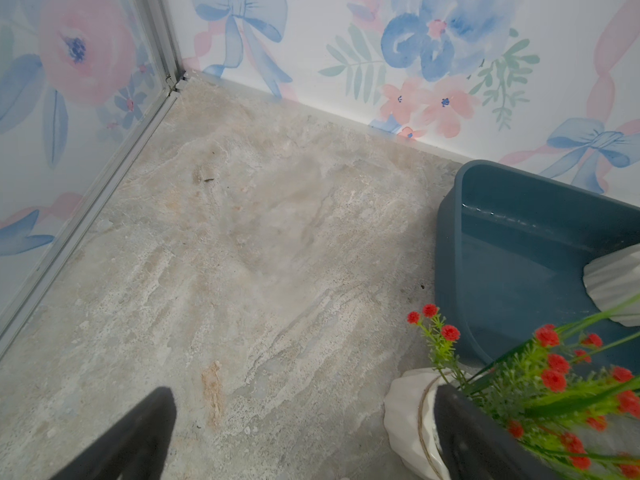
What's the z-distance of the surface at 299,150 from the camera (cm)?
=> 41.0 centimeters
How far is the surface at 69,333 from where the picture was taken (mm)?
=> 256 millimeters
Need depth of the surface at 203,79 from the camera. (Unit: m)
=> 0.449 meters
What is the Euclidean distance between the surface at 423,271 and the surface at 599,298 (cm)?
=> 24.5 centimeters
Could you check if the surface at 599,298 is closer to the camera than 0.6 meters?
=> Yes
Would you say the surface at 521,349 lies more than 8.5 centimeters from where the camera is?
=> Yes
